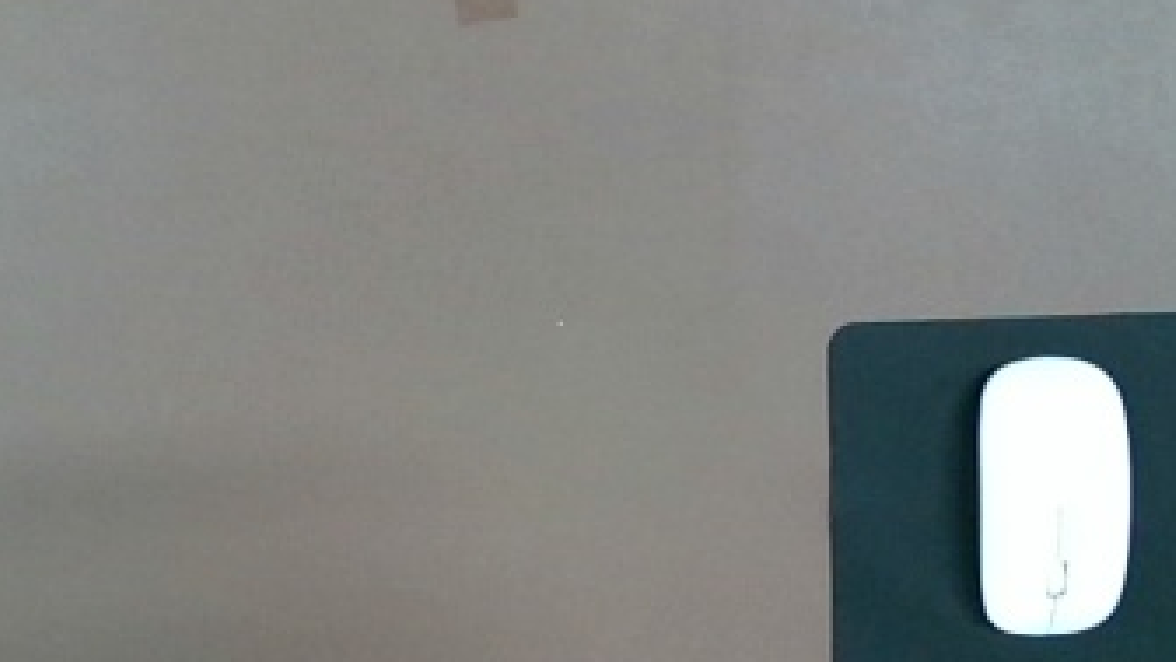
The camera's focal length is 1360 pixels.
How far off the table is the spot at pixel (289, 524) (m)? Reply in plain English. It's 0.000 meters up.
